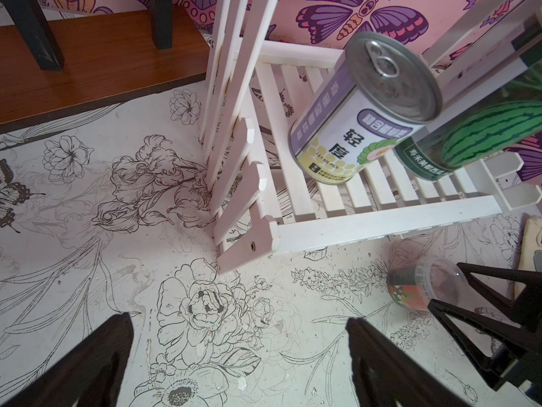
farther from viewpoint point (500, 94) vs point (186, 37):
point (186, 37)
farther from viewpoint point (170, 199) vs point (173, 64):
point (173, 64)
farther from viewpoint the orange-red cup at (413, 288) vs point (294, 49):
the orange-red cup at (413, 288)
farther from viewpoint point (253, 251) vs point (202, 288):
point (202, 288)
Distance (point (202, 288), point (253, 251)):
134 mm
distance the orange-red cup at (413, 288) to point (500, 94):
228 mm
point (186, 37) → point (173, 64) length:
65 mm
